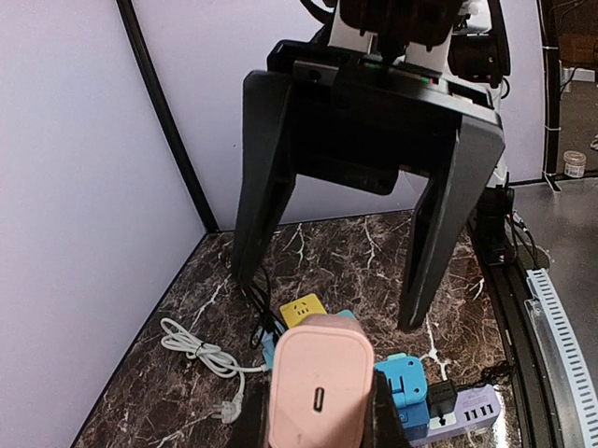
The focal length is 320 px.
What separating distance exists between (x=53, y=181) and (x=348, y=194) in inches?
28.18

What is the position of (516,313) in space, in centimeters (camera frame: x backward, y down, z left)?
(-42.0, 14.3, -36.6)

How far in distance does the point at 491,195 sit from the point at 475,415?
1.791 ft

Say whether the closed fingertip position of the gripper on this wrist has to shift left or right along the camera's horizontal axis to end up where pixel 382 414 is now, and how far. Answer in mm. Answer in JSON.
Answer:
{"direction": "right", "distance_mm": 21}

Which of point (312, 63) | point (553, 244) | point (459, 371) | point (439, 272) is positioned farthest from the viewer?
point (553, 244)

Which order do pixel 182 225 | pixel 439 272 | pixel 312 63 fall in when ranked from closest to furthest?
pixel 439 272 → pixel 312 63 → pixel 182 225

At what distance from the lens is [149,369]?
1.776ft

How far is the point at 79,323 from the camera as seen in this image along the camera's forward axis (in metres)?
0.52

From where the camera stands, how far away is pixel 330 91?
0.12 metres

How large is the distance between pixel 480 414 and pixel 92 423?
64.6cm

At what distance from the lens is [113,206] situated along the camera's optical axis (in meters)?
0.66

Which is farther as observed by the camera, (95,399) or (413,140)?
(95,399)

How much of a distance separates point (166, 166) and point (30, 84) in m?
0.45

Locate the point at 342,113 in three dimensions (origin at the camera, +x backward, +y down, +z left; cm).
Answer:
(-12.6, -4.6, -2.1)

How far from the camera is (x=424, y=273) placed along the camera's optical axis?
9.9 centimetres

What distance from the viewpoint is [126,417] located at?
447mm

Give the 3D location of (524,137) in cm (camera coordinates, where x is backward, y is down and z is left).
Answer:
(-64.6, -22.3, -59.4)

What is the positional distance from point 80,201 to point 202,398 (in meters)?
0.46

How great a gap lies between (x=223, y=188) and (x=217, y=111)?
23.7 centimetres

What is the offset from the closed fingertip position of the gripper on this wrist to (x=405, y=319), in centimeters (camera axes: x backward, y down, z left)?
(-1.1, -2.1, -3.7)

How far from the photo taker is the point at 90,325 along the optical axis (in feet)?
1.78

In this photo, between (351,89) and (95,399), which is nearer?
(351,89)

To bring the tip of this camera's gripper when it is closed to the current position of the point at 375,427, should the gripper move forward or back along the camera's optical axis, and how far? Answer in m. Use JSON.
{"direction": "back", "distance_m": 0.027}

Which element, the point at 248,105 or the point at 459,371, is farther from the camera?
the point at 459,371

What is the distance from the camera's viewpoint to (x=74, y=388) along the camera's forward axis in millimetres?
466

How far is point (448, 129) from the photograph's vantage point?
0.369 ft

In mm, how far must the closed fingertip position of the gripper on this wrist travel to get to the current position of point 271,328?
372
